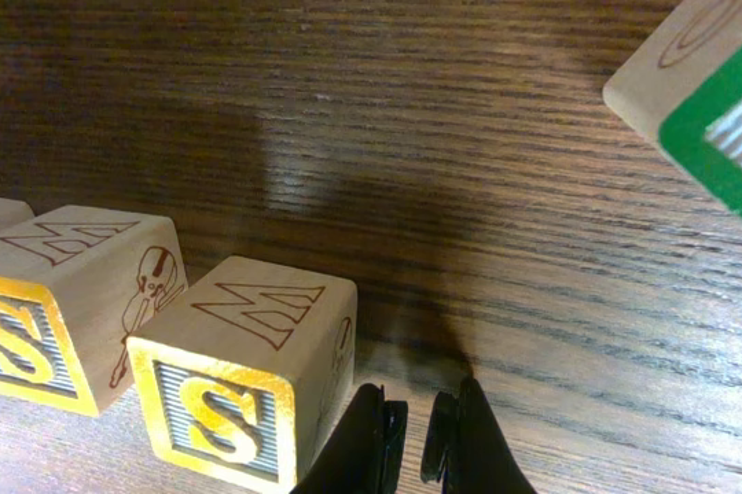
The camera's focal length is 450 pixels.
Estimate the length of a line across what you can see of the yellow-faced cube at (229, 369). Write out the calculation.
Actual span ≈ 4.0 cm
Edge pixels: (129, 349), (344, 394)
Span in the image = √((344 − 129)² + (394 − 349)²) = 220 px
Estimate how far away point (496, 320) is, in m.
0.088
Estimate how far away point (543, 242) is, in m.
0.079
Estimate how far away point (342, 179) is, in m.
0.084
